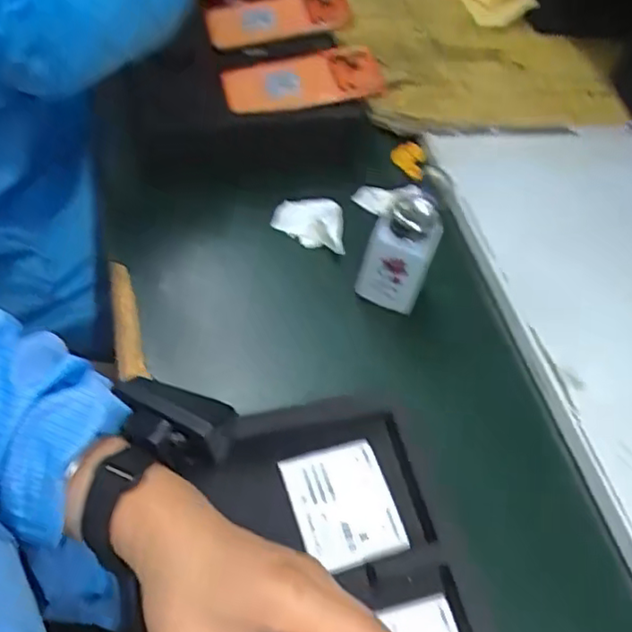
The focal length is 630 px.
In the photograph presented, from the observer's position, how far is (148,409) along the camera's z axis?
36.0 cm

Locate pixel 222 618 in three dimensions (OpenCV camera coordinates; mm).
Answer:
(-41, 133, 277)

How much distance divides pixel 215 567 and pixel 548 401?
326mm

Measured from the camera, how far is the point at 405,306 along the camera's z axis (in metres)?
0.566

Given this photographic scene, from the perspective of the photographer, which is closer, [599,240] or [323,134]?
[323,134]

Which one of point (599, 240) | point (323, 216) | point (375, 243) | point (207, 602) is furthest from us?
point (599, 240)

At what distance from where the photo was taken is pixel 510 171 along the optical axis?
2.294 ft

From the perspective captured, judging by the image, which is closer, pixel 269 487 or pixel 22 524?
pixel 22 524

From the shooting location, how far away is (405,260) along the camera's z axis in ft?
1.704

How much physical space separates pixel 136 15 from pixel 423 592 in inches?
20.05

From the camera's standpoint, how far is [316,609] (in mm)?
272

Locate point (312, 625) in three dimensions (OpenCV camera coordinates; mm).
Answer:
(-1, 131, 267)

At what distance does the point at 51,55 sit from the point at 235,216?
0.666ft

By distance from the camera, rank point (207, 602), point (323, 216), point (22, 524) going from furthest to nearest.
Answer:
point (323, 216) > point (22, 524) > point (207, 602)

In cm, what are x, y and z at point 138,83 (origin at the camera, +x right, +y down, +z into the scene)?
(-16.3, -21.3, 57.8)

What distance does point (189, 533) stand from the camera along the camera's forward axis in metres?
0.309

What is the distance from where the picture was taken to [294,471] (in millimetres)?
467

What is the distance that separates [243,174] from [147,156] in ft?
0.309

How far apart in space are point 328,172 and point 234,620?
44.9 cm

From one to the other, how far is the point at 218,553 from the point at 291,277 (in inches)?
13.38

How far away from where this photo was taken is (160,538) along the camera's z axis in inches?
12.22

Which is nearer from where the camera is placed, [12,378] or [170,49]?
[12,378]

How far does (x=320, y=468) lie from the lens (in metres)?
0.472
